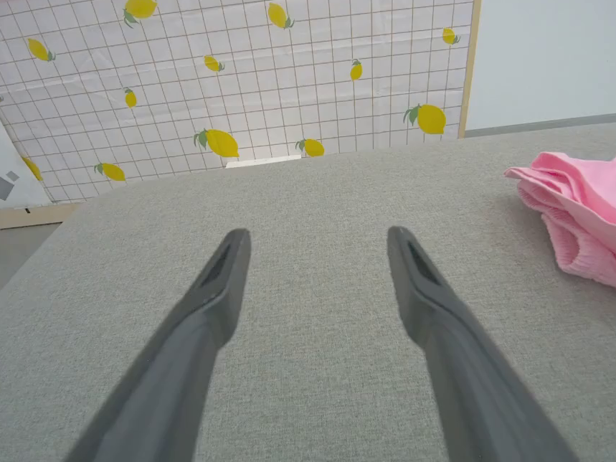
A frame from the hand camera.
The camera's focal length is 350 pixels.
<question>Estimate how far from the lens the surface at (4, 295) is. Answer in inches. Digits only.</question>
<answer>13.7</answer>
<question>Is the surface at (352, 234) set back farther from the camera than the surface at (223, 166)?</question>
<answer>Nope.</answer>
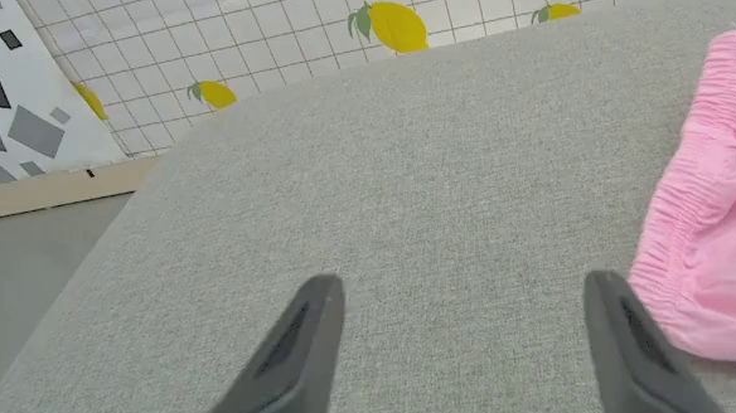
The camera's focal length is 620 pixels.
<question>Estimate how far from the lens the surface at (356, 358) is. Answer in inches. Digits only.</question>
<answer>9.6</answer>
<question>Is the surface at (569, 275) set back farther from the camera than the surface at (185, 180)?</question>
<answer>Nope.</answer>
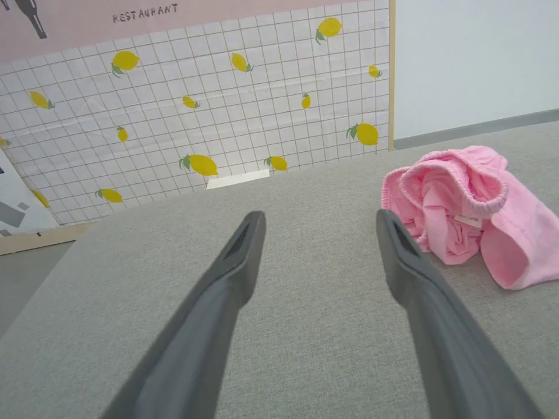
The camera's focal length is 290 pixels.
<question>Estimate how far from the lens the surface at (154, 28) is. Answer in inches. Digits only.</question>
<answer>30.9</answer>
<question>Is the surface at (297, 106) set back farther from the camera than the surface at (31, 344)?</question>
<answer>Yep.</answer>
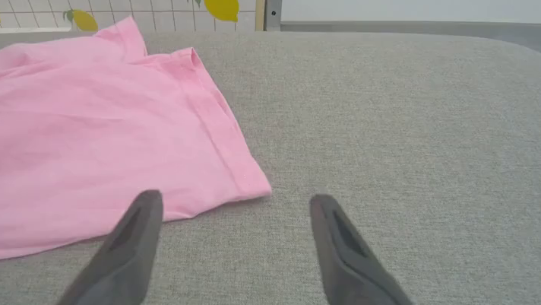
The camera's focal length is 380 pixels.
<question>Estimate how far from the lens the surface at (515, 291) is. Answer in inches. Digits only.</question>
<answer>8.2</answer>
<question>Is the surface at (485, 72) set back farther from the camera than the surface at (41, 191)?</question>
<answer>Yep.</answer>
